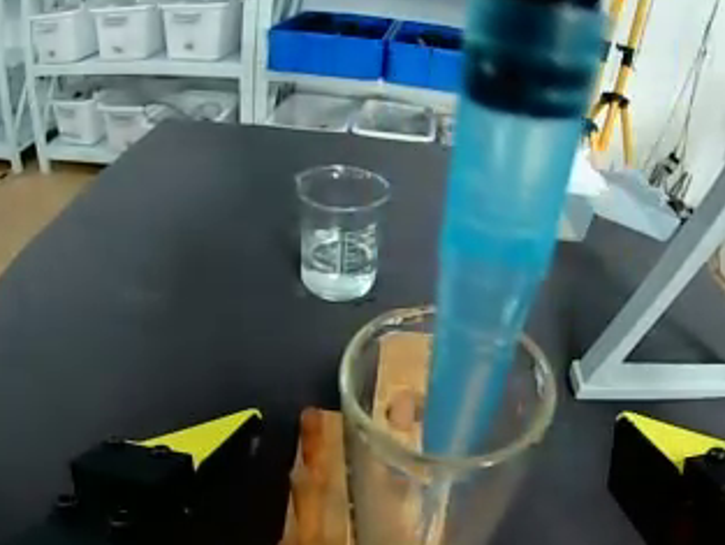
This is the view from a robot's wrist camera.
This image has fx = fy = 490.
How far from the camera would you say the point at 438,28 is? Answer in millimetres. 1932mm.
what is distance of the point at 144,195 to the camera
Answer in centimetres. Roughly 46.9cm from the viewpoint.
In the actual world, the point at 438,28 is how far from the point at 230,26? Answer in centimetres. approx 89.6cm
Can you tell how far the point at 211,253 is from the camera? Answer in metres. 0.403m.
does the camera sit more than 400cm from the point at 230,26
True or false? False.
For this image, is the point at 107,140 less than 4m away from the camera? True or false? True.
